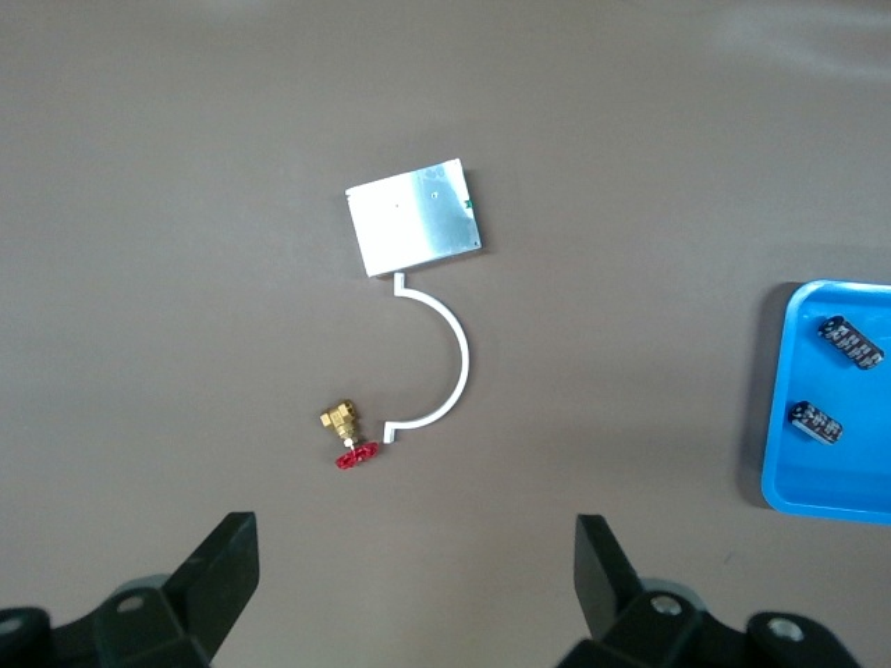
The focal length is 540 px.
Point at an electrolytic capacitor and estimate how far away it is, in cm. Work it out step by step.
Location: (805, 416)
Edge pixels: (793, 408), (838, 438)
Span in the image = √((838 − 793)² + (438 − 408)²) = 54 px
Real span ≈ 5.9 cm
Depth = focal length × real span ÷ span in the image = 540 × 5.9 ÷ 54 = 59.0 cm
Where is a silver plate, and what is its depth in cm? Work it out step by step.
Location: (412, 219)
Edge pixels: (357, 233), (471, 203)
Span in the image = √((471 − 357)² + (233 − 203)²) = 118 px
Real span ≈ 13.0 cm
Depth = focal length × real span ÷ span in the image = 540 × 13.0 ÷ 118 = 59.5 cm
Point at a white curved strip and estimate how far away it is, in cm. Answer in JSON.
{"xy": [400, 291], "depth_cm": 61.6}
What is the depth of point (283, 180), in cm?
63.1
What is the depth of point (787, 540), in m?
0.632
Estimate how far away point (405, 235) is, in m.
0.593
